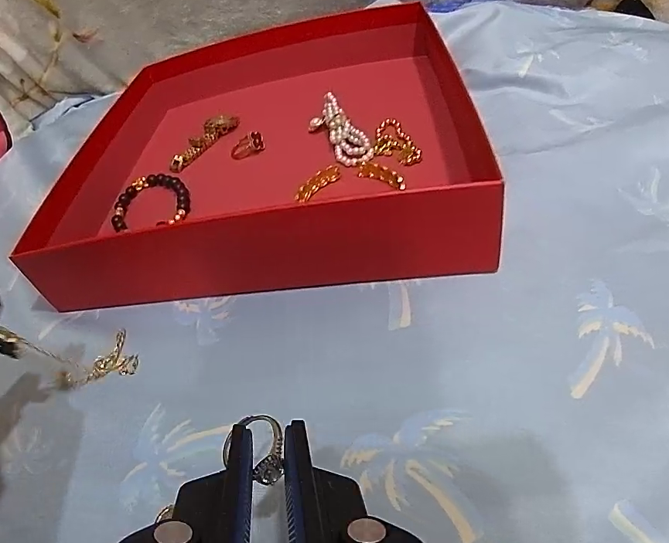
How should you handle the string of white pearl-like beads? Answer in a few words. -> Lift gently, without pulling the string
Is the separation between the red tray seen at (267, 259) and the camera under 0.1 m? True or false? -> false
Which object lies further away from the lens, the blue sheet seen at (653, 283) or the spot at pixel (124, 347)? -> spot at pixel (124, 347)
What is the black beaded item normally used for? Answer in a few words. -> Wearing around the wrist
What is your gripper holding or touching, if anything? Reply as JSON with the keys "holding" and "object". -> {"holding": true, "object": "ring"}
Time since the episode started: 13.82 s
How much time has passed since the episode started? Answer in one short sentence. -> 13.82 s have passed since the episode started.
